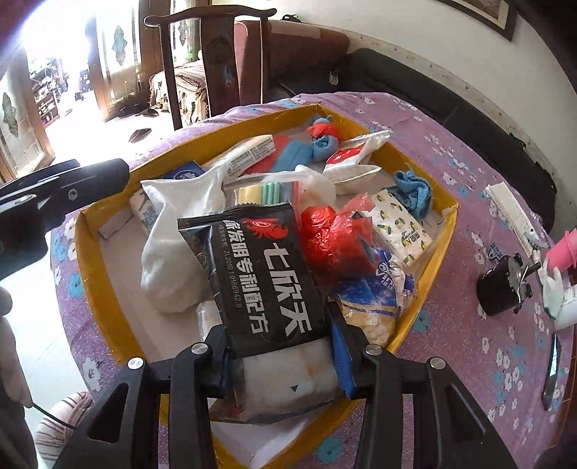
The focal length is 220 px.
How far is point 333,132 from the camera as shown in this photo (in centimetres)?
23.5

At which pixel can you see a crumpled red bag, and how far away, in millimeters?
(332, 235), 129 millimeters

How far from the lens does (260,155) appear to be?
0.632 feet

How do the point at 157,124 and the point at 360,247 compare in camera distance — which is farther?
the point at 157,124

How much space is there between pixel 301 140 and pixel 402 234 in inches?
6.65

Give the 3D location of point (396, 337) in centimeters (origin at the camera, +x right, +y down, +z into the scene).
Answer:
(6.7, 5.3, 11.3)

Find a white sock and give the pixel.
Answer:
(173, 231)

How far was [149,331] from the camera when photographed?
12.7cm

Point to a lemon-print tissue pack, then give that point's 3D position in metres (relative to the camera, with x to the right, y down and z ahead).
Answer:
(404,227), at (0.106, -0.019, 0.177)

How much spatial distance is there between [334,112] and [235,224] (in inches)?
9.46

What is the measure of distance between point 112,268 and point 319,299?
16.6 cm

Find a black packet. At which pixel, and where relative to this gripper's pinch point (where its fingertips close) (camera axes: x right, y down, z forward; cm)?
[267, 274], offset (-0.9, -2.5, -2.8)

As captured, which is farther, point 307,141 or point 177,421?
point 307,141

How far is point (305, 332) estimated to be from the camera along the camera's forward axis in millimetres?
94

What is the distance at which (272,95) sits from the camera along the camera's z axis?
1.119m

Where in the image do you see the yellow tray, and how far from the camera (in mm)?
[426,289], 130 mm

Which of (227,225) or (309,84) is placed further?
(309,84)

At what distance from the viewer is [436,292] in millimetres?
179

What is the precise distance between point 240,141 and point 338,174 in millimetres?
114

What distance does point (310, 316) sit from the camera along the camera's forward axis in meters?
0.098

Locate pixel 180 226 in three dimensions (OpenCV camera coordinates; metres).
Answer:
(-0.056, -0.012, 0.109)

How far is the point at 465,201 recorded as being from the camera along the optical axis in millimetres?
268
